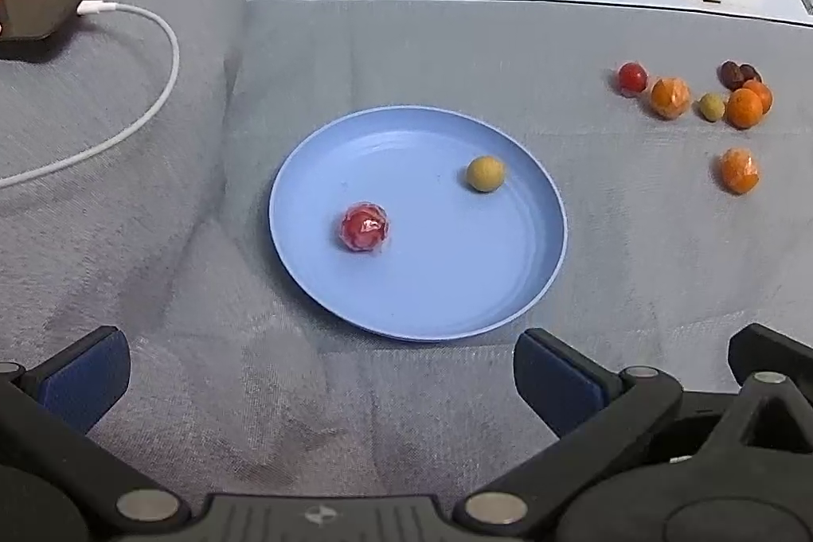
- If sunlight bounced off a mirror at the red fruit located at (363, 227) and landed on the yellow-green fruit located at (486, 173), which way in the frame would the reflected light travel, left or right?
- Right
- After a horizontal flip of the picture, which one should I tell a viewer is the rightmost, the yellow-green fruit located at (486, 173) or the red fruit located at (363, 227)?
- The red fruit
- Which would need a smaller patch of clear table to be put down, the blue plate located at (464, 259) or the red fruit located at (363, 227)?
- The red fruit
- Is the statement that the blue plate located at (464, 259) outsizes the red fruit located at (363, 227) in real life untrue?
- No
